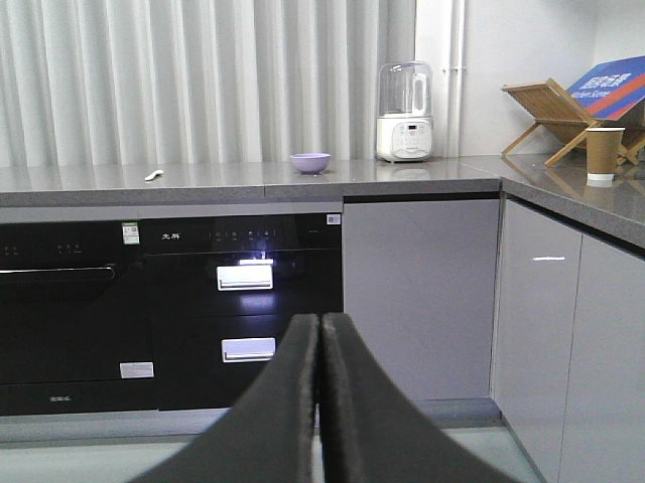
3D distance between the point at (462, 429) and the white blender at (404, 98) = 116 cm
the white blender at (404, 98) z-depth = 186 cm
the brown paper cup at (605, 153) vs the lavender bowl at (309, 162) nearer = the brown paper cup
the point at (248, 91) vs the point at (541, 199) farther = the point at (248, 91)
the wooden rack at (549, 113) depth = 177 cm
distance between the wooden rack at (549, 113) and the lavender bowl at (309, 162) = 88 cm
